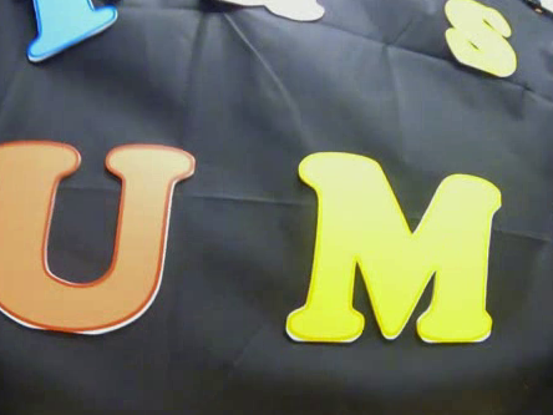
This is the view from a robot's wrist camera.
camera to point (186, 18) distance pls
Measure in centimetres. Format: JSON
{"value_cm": 59.3}
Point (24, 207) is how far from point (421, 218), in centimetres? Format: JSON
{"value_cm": 57.6}
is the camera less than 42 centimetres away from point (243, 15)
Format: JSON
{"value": false}
